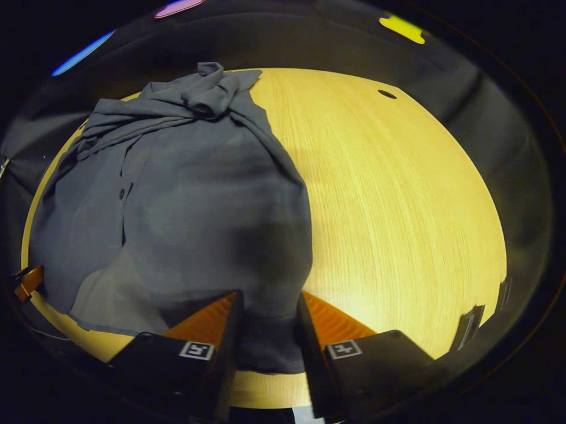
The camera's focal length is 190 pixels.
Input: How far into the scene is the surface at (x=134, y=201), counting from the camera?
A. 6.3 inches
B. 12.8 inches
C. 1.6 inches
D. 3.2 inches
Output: A
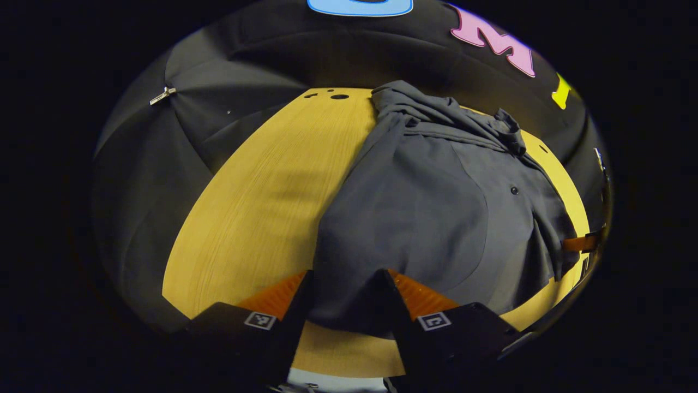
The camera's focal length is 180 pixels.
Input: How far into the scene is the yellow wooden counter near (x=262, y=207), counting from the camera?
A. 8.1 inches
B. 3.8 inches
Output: A
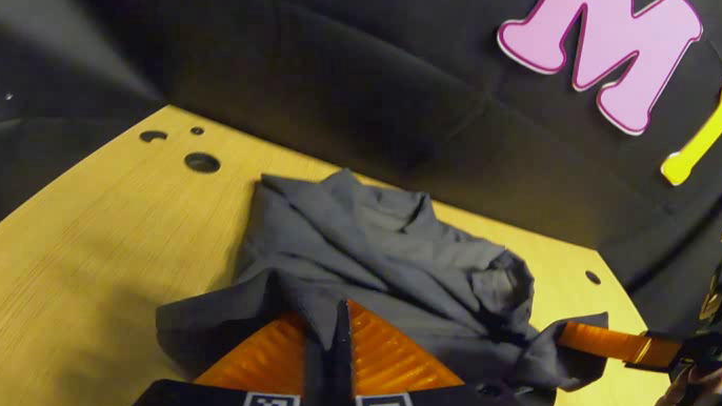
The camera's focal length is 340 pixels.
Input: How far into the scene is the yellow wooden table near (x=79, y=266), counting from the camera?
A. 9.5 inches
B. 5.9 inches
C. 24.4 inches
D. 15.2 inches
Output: A
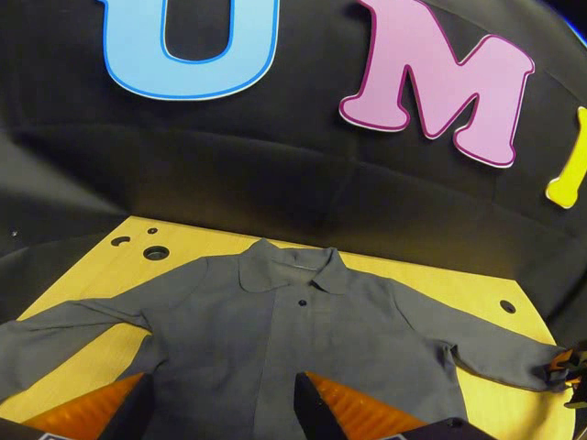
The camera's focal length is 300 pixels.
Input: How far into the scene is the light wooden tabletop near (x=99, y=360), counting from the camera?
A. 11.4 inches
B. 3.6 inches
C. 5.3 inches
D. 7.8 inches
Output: A
